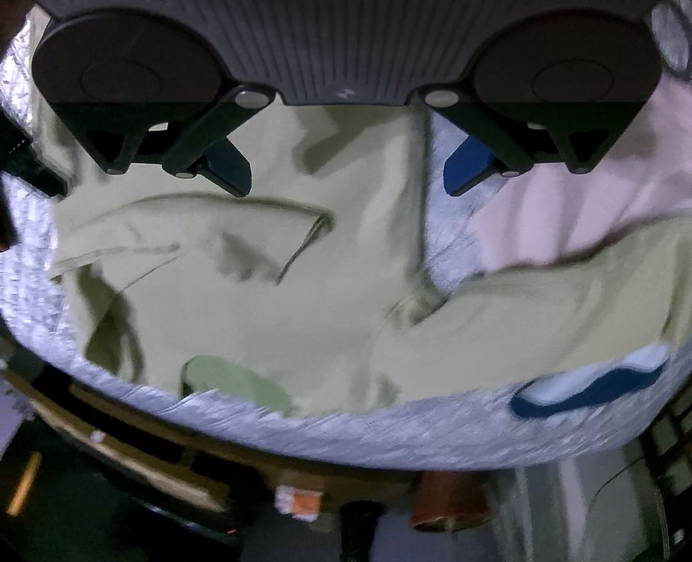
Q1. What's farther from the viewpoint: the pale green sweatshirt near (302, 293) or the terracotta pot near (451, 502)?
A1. The terracotta pot.

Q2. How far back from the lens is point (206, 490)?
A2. 24.5 in.

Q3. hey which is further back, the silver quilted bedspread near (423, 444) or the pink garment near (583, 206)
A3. The silver quilted bedspread.

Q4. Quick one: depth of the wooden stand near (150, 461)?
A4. 25.5 in.

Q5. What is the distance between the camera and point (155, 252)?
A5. 8.7 in.

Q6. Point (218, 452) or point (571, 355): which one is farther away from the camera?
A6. Point (218, 452).

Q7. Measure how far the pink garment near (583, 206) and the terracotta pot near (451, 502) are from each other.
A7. 32.4 in.

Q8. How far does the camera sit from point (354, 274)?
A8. 8.6 in.

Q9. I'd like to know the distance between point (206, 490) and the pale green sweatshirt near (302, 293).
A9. 29.7 in.

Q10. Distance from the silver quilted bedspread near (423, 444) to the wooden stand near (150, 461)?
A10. 30.7 in.

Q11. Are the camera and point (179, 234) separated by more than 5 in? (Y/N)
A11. Y.

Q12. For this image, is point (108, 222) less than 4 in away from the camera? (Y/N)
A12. N.

